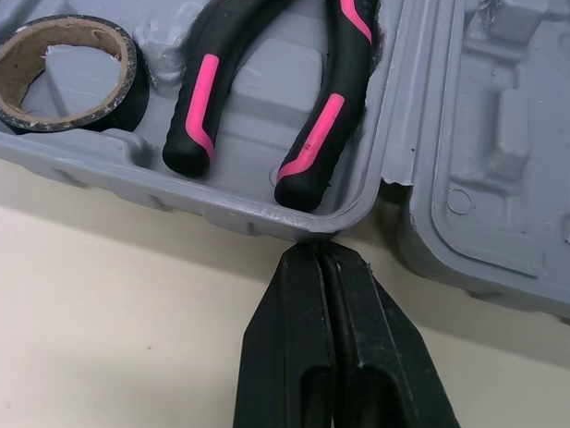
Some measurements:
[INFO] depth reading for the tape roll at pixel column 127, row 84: 0.098 meters
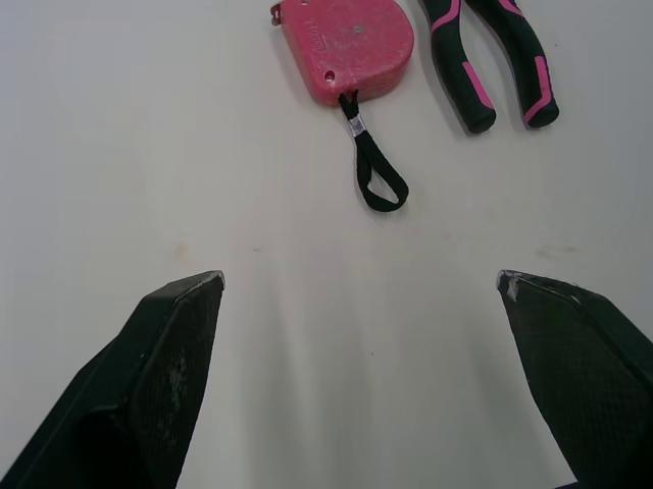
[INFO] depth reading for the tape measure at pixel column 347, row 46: 0.185 meters
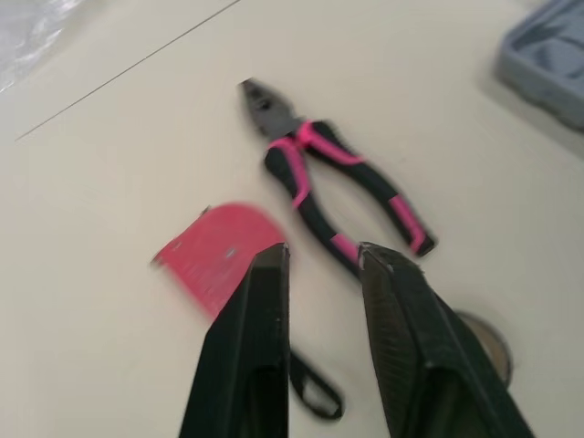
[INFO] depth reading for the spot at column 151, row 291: 0.195 meters
